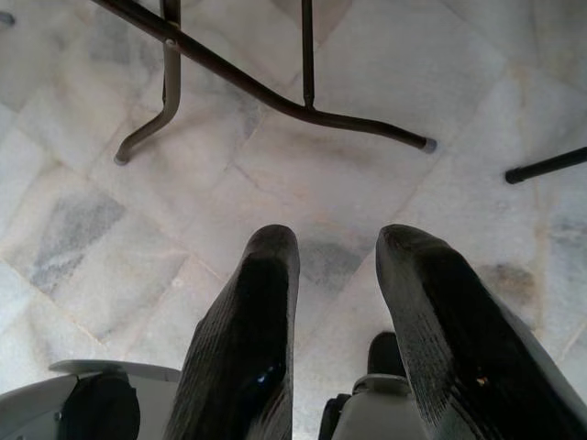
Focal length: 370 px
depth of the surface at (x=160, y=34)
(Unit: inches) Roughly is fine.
16 inches

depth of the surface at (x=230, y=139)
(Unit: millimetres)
744 millimetres

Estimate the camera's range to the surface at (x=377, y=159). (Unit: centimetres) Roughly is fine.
67 centimetres

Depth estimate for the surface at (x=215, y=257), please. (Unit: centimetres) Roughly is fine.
70 centimetres

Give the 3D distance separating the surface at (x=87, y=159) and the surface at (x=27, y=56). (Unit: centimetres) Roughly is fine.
37 centimetres

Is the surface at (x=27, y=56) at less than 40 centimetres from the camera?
no

